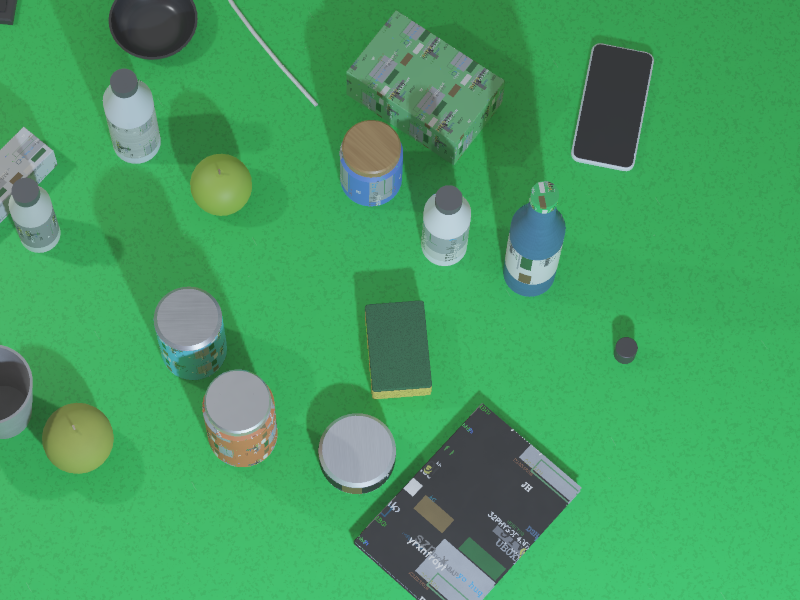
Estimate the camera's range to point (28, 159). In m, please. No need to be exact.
Estimated at 2.6m.
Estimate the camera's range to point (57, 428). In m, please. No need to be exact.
Estimated at 2.5m.
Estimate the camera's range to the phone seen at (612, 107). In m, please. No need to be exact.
Estimated at 2.7m.
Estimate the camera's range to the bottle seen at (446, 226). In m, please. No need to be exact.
Estimated at 2.5m.
